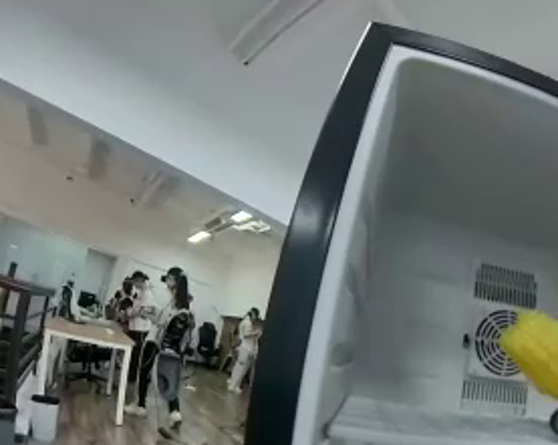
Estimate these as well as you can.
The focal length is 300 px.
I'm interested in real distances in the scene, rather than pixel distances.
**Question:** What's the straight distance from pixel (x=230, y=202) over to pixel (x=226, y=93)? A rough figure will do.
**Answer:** 99 centimetres

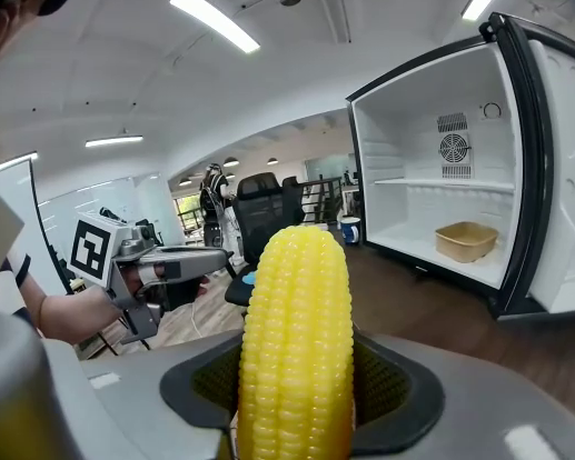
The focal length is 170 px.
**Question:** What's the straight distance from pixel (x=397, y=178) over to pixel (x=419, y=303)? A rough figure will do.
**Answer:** 42 centimetres

